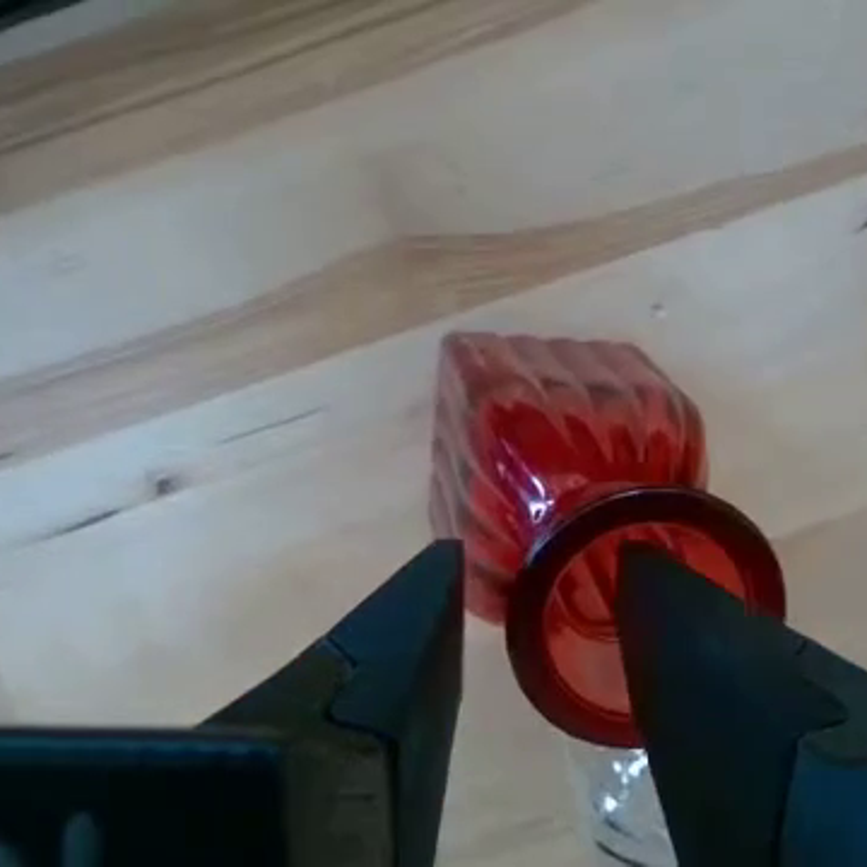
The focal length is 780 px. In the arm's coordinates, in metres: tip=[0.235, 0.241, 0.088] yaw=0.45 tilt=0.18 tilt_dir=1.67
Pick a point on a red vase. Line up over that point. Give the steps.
Red vase: pixel (569, 446)
Spot straight below the gripper: (551, 576)
Error right in the picture ≈ 0.005 m
Error up in the picture ≈ 0.015 m
Picture right, in the arm's axes = (cos(yaw), sin(yaw)) = (cos(0.45), sin(0.45)) = (0.900, 0.435)
Picture up, in the arm's axes = (-sin(yaw), cos(yaw)) = (-0.435, 0.900)
Move = error right × picture right + error up × picture up = 0.005 × (0.900, 0.435) + 0.015 × (-0.435, 0.900) = (-0.002, 0.016) m
Target = tip + move = (0.235, 0.241) + (-0.002, 0.016) = (0.233, 0.257) m
Distance to move = √((-0.002)² + 0.016²) = 0.016 m
Already lined up (within 0.02 m)? 0.016 < 0.02, so yes
